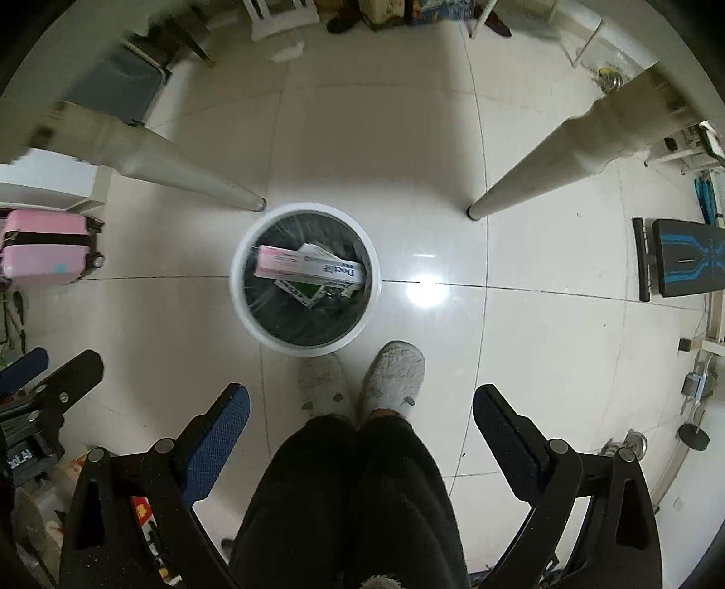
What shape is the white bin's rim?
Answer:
Round, like a ring
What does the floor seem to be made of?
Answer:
The floor seems to be made of glossy tiles.
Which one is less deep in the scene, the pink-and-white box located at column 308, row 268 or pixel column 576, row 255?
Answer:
The pink-and-white box located at column 308, row 268 is nearer.
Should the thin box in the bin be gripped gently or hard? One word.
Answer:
Gently
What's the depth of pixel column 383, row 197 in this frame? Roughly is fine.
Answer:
Maybe 64cm.
